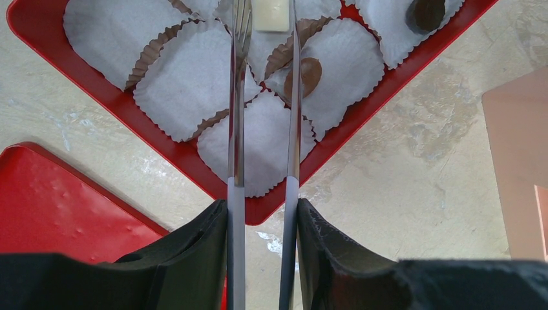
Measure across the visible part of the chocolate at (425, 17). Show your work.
Physical size: about 2.7 cm
Endpoints: (406, 17), (443, 17)
Apparent size = 443 - 406 = 37 px
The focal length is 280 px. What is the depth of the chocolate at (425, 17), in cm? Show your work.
Depth = focal length * physical size / apparent size = 280 * 2.7 / 37 = 20.4 cm
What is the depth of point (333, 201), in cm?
27.3
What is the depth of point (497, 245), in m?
0.307
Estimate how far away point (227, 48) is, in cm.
21.6
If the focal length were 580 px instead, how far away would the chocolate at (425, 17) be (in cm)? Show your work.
Depth = focal length * physical size / apparent size = 580 * 2.7 / 37 = 42.3 cm
